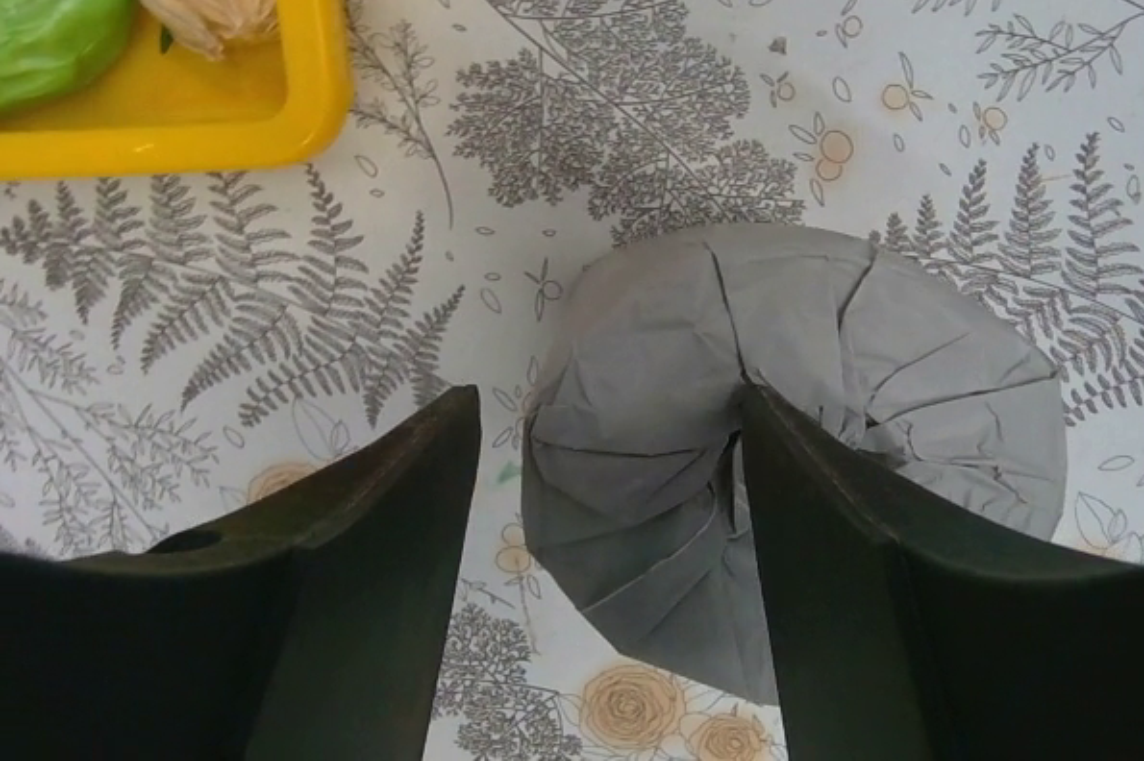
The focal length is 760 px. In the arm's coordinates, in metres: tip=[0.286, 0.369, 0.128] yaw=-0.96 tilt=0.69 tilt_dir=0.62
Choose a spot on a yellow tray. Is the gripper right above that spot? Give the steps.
Yellow tray: at (168, 112)
Going straight down, the gripper lands at: (609, 405)
Gap right in the picture ≈ -0.142 m
Gap up in the picture ≈ 0.064 m
Picture right, in the arm's axes = (cos(yaw), sin(yaw)) = (cos(-0.96), sin(-0.96)) = (0.574, -0.819)
Picture up, in the arm's axes = (-sin(yaw), cos(yaw)) = (0.819, 0.574)
Move = gap right * picture right + gap up * picture up = -0.142 * (0.574, -0.819) + 0.064 * (0.819, 0.574) = (-0.029, 0.153) m
New position = tip + move = (0.286, 0.369) + (-0.029, 0.153) = (0.257, 0.522) m
Distance to move = sqrt((-0.029)^2 + 0.153^2) = 0.156 m
Lined up (within 0.02 m)? 0.156 >= 0.02, so no
